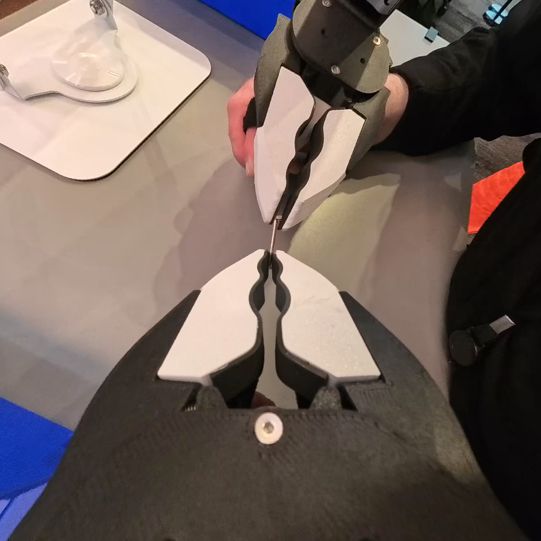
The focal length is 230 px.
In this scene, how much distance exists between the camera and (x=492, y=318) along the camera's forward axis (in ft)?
0.64

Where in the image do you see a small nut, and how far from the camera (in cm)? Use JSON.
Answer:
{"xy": [279, 217], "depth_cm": 14.4}

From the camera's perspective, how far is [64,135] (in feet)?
0.69

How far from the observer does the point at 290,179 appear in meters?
0.20

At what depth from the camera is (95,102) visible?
8.93 inches

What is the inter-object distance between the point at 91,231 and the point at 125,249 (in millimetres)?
31

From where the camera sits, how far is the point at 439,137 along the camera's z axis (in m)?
0.29

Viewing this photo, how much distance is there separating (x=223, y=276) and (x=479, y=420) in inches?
10.00

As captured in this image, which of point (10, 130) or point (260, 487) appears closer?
point (260, 487)

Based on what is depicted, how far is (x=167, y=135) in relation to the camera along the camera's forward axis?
0.787ft

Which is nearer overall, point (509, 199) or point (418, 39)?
point (509, 199)

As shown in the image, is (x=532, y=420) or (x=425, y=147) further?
(x=425, y=147)

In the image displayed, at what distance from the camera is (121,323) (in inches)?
7.05

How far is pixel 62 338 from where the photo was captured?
0.549 ft

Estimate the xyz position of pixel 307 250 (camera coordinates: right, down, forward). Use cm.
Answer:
(3.9, -2.1, 23.8)

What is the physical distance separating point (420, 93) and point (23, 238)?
1.312 feet

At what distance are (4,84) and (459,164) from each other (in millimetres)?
534

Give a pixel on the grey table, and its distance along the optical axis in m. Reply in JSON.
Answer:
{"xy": [117, 234], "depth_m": 0.198}

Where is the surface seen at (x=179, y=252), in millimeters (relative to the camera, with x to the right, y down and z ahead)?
(-82, -16, 206)
